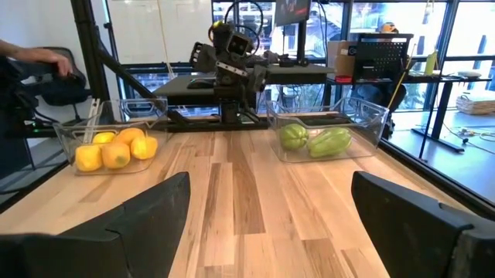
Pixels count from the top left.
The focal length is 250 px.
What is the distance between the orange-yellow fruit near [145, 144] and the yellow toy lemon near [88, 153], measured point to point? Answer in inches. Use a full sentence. The estimated distance from the yellow toy lemon near [88, 153] to the orange-yellow fruit near [145, 144] is 4 in.
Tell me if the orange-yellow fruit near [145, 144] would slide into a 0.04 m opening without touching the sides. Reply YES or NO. NO
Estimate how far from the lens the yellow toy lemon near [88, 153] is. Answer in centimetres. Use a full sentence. The camera sees the yellow toy lemon near [88, 153] at a depth of 50 cm.
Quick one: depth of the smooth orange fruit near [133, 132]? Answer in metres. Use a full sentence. The smooth orange fruit near [133, 132] appears at a camera distance of 0.56 m.
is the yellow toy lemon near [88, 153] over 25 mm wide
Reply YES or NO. YES
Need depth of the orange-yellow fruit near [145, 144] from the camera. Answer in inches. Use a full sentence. The z-distance from the camera to the orange-yellow fruit near [145, 144] is 22 in.
